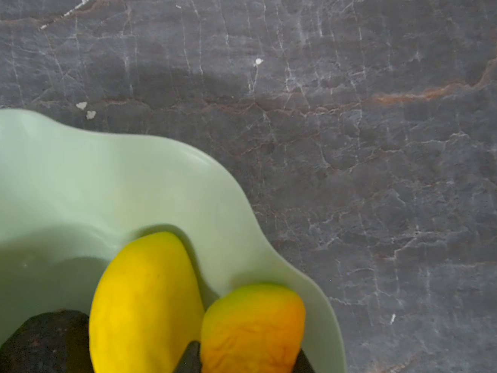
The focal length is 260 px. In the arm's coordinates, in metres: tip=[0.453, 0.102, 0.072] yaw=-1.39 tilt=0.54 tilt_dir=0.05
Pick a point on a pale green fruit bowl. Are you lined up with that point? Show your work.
Pale green fruit bowl: at (26, 196)
Where the gripper would land: (244, 353)
Gap right in the image: about -0.090 m
Gap up in the image: about 0.056 m
Image right, in the arm's axes = (cos(yaw), sin(yaw)) = (cos(-1.39), sin(-1.39)) = (0.180, -0.984)
Image up, in the arm's axes = (-sin(yaw), cos(yaw)) = (0.984, 0.180)
Move = gap right * image right + gap up * image up = -0.090 * (0.180, -0.984) + 0.056 * (0.984, 0.180) = (0.039, 0.099) m
Goal = tip + move = (0.453, 0.102) + (0.039, 0.099) = (0.492, 0.201) m
Length of the move = sqrt(0.039^2 + 0.099^2) = 0.106 m
Lined up (within 0.02 m)? 0.106 >= 0.02, so no
